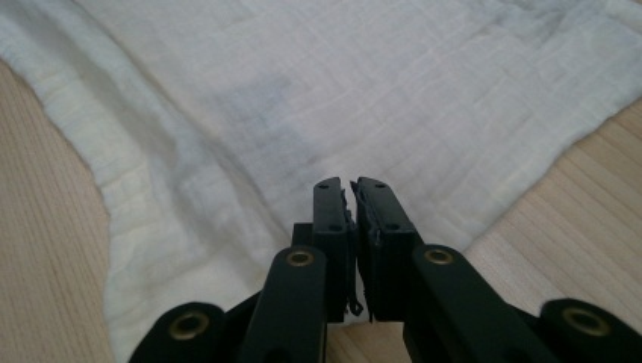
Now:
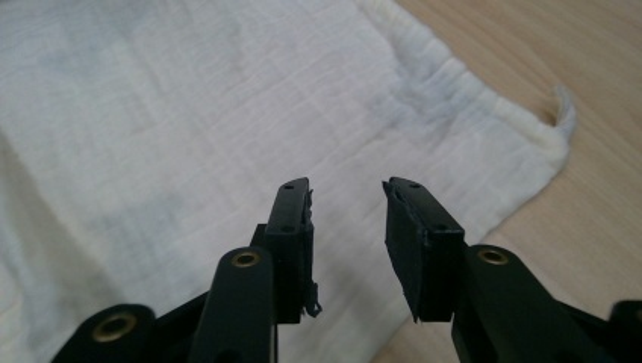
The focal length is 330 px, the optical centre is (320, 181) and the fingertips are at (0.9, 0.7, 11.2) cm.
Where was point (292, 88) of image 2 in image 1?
out of view
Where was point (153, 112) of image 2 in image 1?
[251, 7]
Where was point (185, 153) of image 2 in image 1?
[288, 41]
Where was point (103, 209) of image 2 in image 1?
[213, 88]
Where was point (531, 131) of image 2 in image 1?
out of view
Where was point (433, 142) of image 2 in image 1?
[542, 37]
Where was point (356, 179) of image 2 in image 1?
[465, 67]
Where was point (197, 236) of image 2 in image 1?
[308, 114]
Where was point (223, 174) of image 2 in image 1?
[328, 60]
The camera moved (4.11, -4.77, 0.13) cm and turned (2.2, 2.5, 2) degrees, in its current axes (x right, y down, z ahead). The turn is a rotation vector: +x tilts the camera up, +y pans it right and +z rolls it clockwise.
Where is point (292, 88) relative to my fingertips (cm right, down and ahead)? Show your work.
In image 1: out of view, so can't triangulate
Depth by eye ≈ 18.0 cm
Right of the camera = (x − centre x) × depth / focal length = (292 − 320) × 18.0 / 330 = -1.5 cm
Down from the camera = (y − centre y) × depth / focal length = (88 − 181) × 18.0 / 330 = -5.1 cm
From the fingertips = (right, down, depth) − fingertips = (-1.5, -5.1, 18.0) − (0.9, 0.7, 11.2) = (-2.4, -5.8, 6.8) cm
Between the fingers? no
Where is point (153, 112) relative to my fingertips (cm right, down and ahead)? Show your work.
In image 1: (251, 7)
Lens distortion: small
Corrected for the turn = (251, 7) rotated by (-2.2, -2.5, -2) degrees = (232, 24)
Shift in y = 24 − 112 = -88 px
Pixels from centre = 24 − 181 = -157 px
Depth = (focal length × move down − pixels from centre × move ahead) / shift = (330 × (-4.77) − (-157) × 0.13) / (-88) = (-1574.1 − (-20.41)) / (-88) = -1553.69 / (-88) = 17.7 cm
Right of the camera = (x − centre x) × depth / focal length = (153 − 320) × 17.7 / 330 = -9.0 cm
Down from the camera = (y − centre y) × depth / focal length = (112 − 181) × 17.7 / 330 = -3.7 cm
From the fingertips = (right, down, depth) − fingertips = (-9.0, -3.7, 17.7) − (0.9, 0.7, 11.2) = (-9.9, -4.4, 6.5) cm
Between the fingers? no
